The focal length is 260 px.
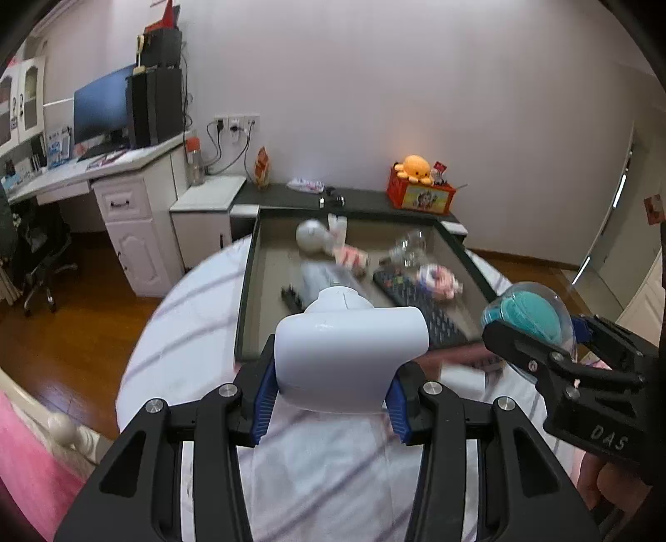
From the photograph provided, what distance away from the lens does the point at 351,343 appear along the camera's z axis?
0.083m

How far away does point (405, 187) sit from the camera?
118.9 centimetres

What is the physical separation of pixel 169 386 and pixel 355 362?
0.202 meters

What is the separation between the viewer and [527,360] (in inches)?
3.56

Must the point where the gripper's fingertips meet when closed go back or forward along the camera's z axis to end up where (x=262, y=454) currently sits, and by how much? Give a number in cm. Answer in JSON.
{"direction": "forward", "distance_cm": 3.1}

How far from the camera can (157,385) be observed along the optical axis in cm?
18.6

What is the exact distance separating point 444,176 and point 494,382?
1446 millimetres

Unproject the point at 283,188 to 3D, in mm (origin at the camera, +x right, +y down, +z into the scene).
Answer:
(-231, -455, 1290)

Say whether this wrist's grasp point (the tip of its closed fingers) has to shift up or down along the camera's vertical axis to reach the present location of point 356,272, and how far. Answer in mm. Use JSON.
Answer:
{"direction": "up", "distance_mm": 37}

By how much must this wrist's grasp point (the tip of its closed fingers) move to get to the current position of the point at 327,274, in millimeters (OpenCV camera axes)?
(1, -35, 137)

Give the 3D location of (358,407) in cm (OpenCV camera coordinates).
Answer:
(1.3, 5.3, 9.3)

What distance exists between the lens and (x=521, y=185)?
1.378 metres

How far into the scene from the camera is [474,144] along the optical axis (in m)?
1.219

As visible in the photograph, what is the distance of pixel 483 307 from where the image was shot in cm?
27.5

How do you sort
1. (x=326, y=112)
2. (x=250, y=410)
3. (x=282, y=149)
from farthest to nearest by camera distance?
(x=282, y=149)
(x=326, y=112)
(x=250, y=410)

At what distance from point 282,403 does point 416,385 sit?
158 mm

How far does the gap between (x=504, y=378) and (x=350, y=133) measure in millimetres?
1296

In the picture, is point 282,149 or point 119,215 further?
point 282,149

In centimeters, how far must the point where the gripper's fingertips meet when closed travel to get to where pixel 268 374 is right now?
4.9

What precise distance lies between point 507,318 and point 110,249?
2.104 m

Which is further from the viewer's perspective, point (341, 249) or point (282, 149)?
point (282, 149)

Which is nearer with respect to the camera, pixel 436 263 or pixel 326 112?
pixel 436 263

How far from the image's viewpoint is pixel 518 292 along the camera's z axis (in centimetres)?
11.6

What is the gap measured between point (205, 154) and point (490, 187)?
5.856 feet

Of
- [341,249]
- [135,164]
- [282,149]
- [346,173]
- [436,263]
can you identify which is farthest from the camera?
[346,173]

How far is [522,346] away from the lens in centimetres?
9.7

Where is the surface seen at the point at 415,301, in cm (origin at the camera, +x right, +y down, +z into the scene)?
(10.4, 3.2, 28.9)
